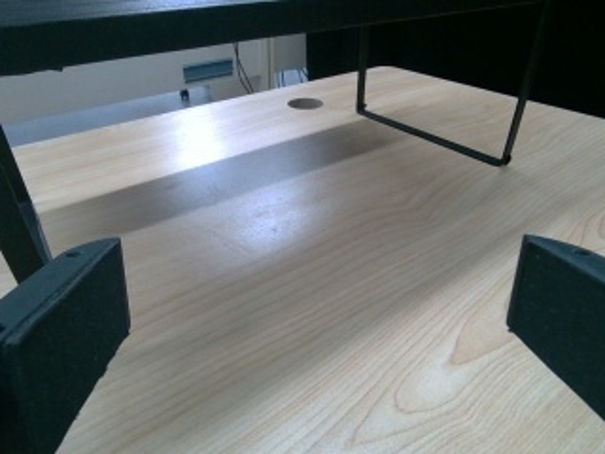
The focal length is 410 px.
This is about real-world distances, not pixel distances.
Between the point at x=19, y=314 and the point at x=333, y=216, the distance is 253 mm.
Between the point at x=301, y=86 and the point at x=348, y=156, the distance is 252 mm.
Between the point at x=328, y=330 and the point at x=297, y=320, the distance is 17 mm.
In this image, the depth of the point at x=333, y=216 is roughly 304 mm.
